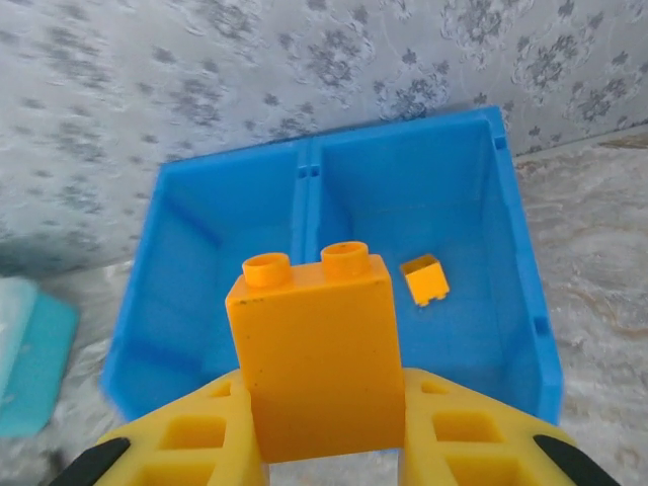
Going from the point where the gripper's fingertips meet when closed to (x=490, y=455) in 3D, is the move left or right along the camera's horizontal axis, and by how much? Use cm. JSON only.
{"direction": "right", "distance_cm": 2.3}

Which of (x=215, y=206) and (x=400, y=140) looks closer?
(x=400, y=140)

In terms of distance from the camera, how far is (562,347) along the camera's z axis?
1.037ft

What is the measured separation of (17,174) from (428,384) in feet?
1.416

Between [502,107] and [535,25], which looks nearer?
[535,25]

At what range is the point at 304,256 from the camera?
28.8cm

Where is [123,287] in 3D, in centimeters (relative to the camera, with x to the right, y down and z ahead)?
(-24.2, 5.2, 46.9)

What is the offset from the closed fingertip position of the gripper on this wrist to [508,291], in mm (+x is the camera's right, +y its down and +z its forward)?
(129, -2, 185)

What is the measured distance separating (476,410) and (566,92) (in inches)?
15.11

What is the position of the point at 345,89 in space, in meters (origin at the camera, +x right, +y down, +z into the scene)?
(0.017, -0.128, 0.328)

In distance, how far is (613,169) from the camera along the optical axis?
372 mm

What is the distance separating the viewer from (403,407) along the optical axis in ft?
0.249

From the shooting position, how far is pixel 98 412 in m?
0.402

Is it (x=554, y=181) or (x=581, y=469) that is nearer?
(x=581, y=469)

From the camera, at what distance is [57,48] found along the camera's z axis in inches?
10.66

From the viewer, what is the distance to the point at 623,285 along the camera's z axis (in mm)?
325

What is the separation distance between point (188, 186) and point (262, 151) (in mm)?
90

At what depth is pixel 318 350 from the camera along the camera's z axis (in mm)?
74

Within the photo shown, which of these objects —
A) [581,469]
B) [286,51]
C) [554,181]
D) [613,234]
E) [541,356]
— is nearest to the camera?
[581,469]

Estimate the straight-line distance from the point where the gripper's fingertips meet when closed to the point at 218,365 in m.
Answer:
0.323

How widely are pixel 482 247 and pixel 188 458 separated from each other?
1.154ft

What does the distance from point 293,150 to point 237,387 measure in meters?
0.280

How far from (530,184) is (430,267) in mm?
145

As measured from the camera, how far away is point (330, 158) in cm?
34.3

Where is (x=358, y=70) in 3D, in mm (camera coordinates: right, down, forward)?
(27, -138, 313)

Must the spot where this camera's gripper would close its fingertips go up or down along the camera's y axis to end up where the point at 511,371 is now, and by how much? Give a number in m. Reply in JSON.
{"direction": "down", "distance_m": 0.059}

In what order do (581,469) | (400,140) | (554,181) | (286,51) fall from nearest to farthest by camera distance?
(581,469)
(286,51)
(400,140)
(554,181)
